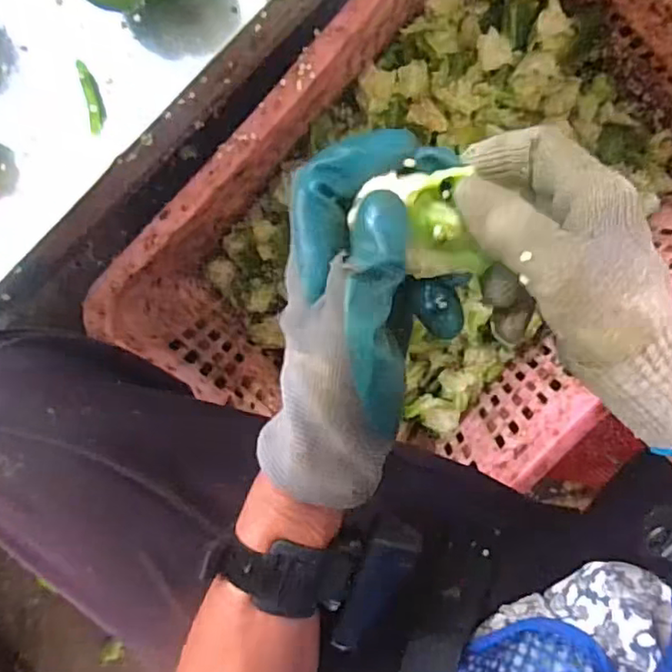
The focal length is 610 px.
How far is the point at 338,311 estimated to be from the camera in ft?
0.858

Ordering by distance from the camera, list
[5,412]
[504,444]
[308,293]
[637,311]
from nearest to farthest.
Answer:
1. [637,311]
2. [308,293]
3. [5,412]
4. [504,444]

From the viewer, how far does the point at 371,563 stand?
1.029 ft

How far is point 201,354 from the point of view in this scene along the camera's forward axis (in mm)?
539

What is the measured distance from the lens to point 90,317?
0.450 metres

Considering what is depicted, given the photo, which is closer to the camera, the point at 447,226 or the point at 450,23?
the point at 447,226

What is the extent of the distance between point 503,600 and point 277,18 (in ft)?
1.241

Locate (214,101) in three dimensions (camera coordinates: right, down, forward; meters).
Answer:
(-0.077, -0.150, 0.400)

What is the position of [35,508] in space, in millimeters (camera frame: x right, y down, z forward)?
(-158, 92, 330)

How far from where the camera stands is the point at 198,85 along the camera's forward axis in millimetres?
372

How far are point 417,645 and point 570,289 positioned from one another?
22.0 cm

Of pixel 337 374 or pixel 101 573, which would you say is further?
pixel 101 573

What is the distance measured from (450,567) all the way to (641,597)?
0.115m

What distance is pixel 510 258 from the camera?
10.25 inches

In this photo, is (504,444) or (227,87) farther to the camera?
(504,444)

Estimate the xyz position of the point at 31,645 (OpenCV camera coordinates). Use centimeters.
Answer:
(-39.6, 40.6, 81.1)

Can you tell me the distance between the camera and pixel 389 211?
0.256m

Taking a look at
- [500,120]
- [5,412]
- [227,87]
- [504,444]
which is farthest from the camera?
[500,120]

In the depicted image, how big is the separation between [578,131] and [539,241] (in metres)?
0.425

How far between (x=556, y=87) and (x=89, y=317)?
0.485 metres

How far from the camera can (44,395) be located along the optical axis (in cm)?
33.7

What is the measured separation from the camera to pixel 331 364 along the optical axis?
266 mm

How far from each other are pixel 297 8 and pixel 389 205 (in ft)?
0.627
